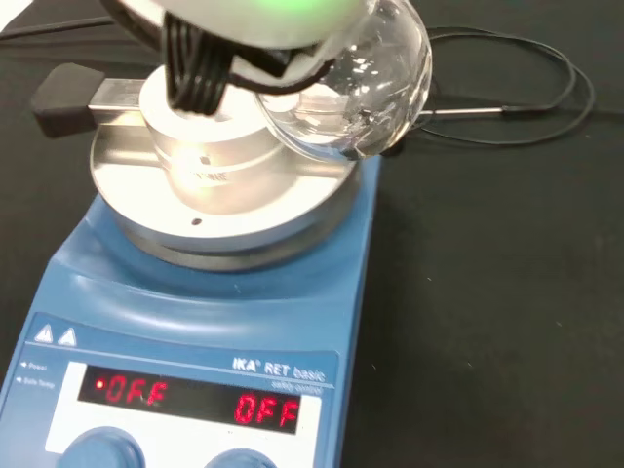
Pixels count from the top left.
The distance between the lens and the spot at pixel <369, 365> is 33 centimeters.
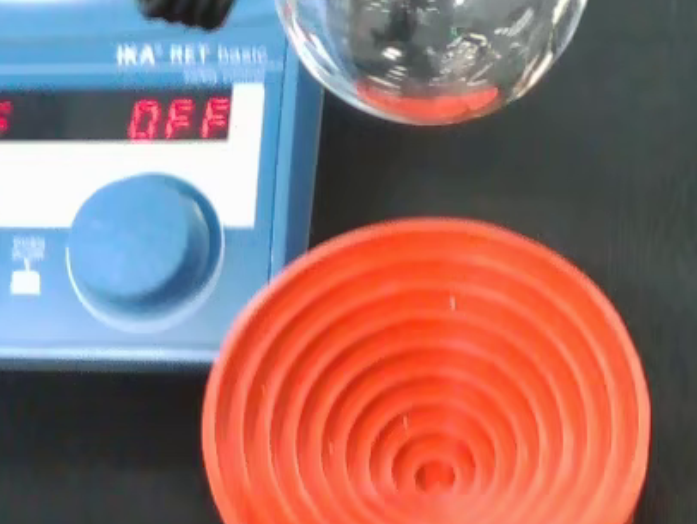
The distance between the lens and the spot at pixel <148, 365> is 26 centimeters.
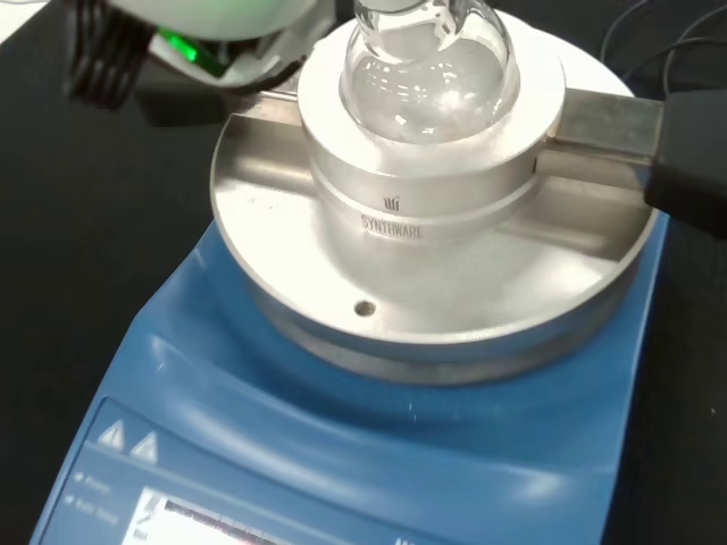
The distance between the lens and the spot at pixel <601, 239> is 20 centimeters.
